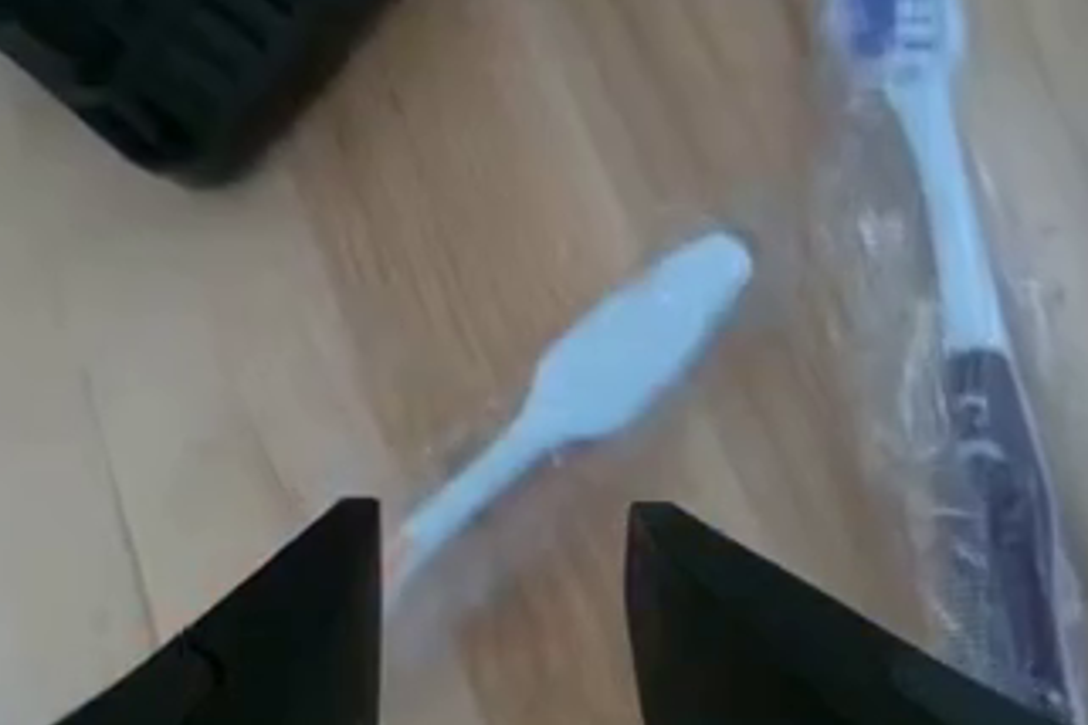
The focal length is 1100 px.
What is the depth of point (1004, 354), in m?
0.132
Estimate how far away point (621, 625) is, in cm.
14.4
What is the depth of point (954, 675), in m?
0.070
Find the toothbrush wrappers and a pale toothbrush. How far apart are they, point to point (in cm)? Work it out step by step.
Toothbrush wrappers: at (943, 252), depth ~ 13.6 cm
Pale toothbrush: at (577, 381), depth ~ 13.8 cm
Offset in the image plane ~ 4.8 cm
Depth offset = 13.8 - 13.6 = 0.2 cm
Distance = sqrt(offset in the image plane**2 + depth offset**2) = sqrt(4.8**2 + 0.2**2) = 4.8 cm
